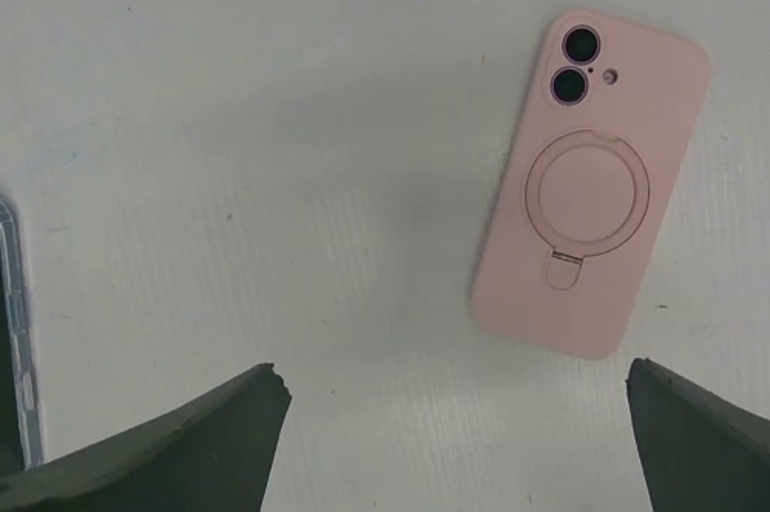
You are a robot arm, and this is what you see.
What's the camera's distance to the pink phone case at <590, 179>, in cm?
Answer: 28.0 cm
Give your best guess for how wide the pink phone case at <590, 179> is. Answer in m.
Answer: 0.077 m
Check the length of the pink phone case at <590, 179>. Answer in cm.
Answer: 15.3 cm
